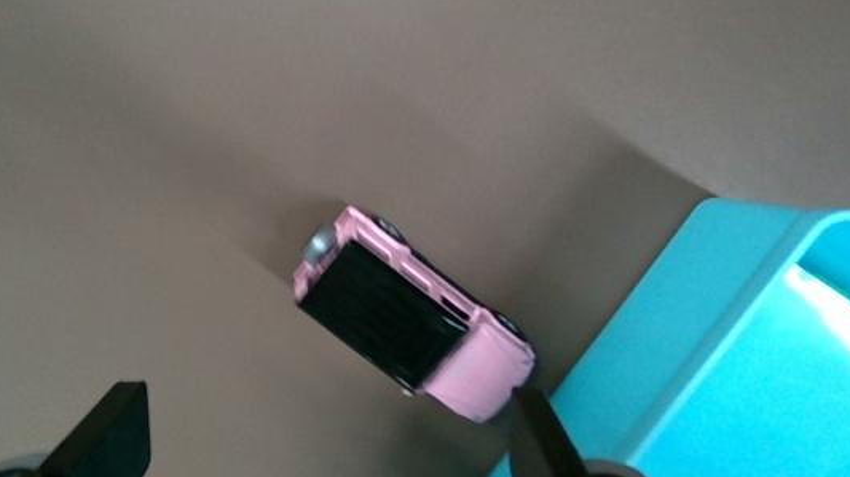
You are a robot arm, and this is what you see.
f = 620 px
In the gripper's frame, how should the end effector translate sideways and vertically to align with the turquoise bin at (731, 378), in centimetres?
20.4cm right and 6.9cm down

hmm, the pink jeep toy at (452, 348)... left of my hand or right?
right

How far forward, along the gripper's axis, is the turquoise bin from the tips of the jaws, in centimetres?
around 15.6cm

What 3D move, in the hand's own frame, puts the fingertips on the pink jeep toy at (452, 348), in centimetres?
4.8cm right, 3.7cm down and 12.5cm forward

